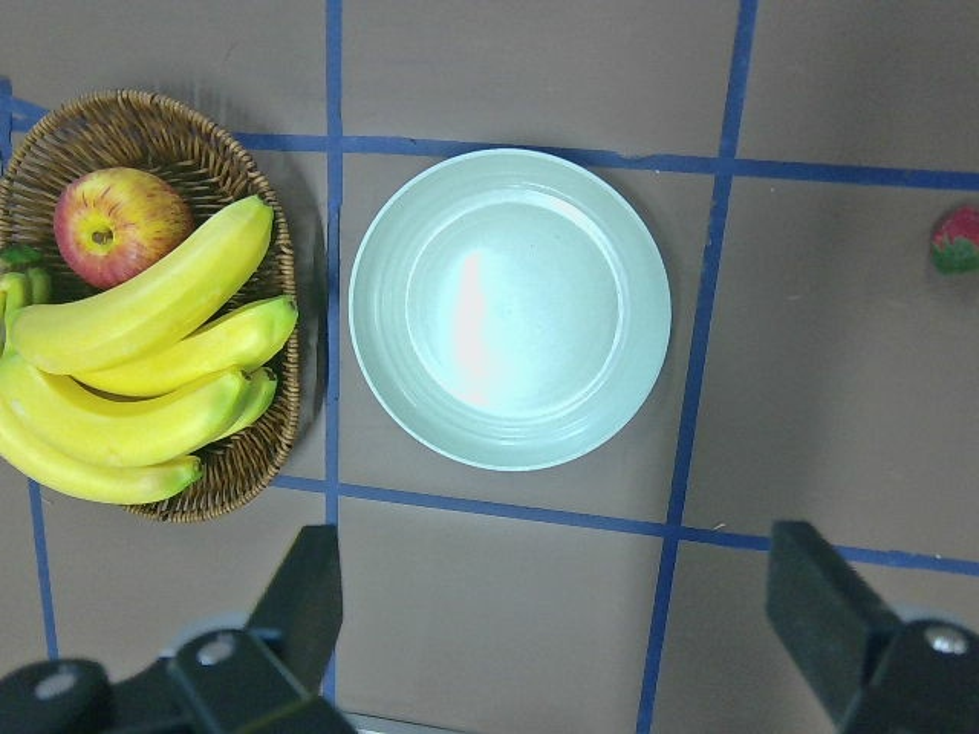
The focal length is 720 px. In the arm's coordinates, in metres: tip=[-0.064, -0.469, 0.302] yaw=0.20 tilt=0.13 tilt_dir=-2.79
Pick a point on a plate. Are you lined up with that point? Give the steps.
Plate: at (508, 306)
Going straight down, the gripper lands at: (593, 320)
Error right in the picture ~ -0.052 m
Error up in the picture ~ 0.009 m
Picture right, in the arm's axes = (cos(yaw), sin(yaw)) = (cos(0.20), sin(0.20)) = (0.980, 0.199)
Picture up, in the arm's axes = (-sin(yaw), cos(yaw)) = (-0.199, 0.980)
Move = error right * picture right + error up * picture up = -0.052 * (0.980, 0.199) + 0.009 * (-0.199, 0.980) = (-0.053, -0.002) m
New position = tip + move = (-0.064, -0.469) + (-0.053, -0.002) = (-0.117, -0.471) m
Length of the move = sqrt((-0.053)**2 + (-0.002)**2) = 0.053 m
Lined up (within 0.02 m)? 0.053 >= 0.02, so no
